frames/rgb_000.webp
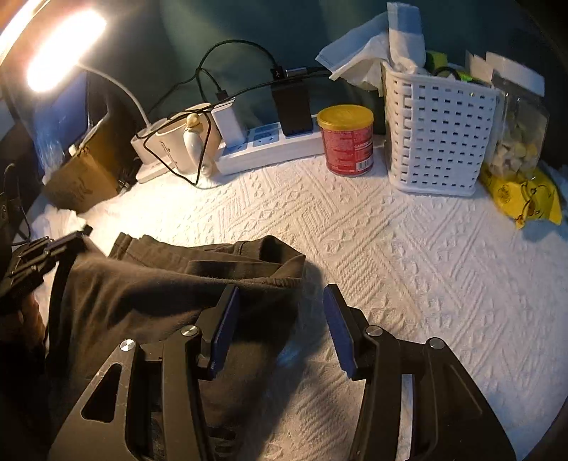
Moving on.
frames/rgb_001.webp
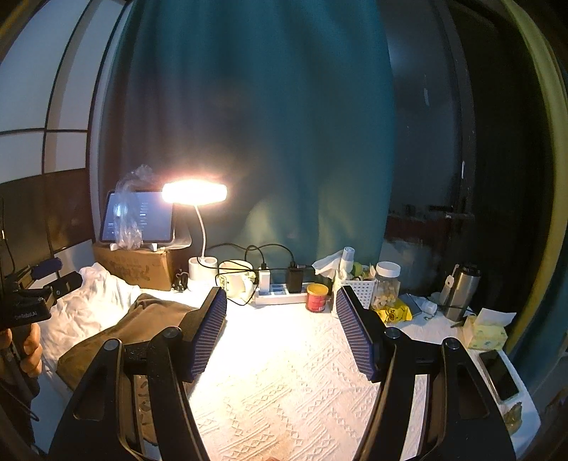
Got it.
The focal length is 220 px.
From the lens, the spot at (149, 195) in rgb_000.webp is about 11.7 in away.
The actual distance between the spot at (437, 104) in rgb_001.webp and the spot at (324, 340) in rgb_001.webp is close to 28.8 in.
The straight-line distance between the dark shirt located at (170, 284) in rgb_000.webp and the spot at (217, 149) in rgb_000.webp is 7.3 in.
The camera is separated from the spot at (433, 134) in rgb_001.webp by 19.1 in.
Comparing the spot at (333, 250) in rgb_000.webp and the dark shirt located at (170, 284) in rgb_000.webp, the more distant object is the spot at (333, 250) in rgb_000.webp.
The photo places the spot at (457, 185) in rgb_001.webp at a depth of 19.6 in.
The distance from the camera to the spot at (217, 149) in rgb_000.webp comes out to 10.2 in.
